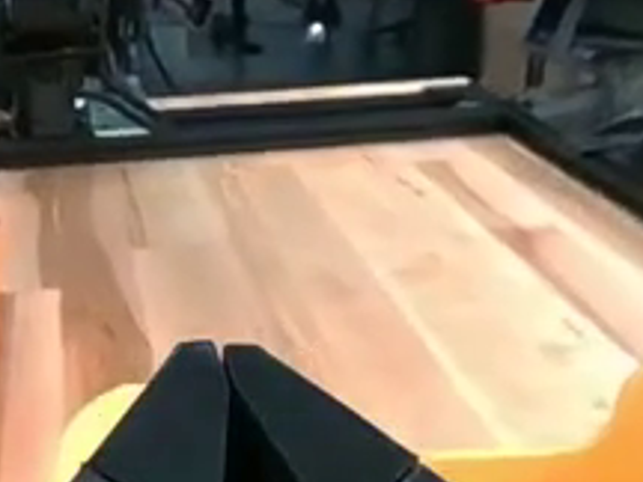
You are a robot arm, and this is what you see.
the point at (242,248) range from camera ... 23.5 inches
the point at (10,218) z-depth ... 24.9 inches
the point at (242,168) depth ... 29.2 inches
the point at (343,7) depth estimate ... 151.2 inches
